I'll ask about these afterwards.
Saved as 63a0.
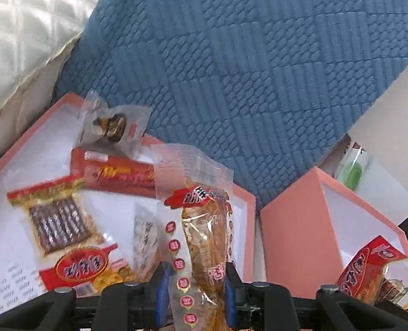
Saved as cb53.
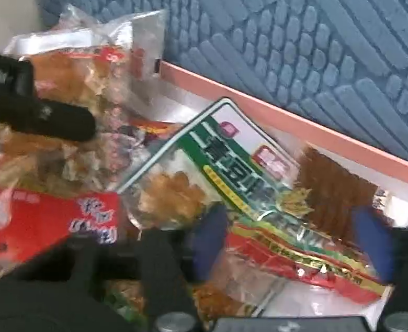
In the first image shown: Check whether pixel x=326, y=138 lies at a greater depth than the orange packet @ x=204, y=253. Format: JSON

{"estimate": true}

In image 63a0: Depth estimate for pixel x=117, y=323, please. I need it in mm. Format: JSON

{"estimate_mm": 72}

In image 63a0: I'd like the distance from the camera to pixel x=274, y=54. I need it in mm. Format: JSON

{"estimate_mm": 345}

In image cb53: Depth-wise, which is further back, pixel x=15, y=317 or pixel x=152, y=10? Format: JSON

{"estimate": "pixel x=152, y=10"}

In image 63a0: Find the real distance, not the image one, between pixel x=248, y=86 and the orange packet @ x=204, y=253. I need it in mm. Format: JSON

{"estimate_mm": 286}

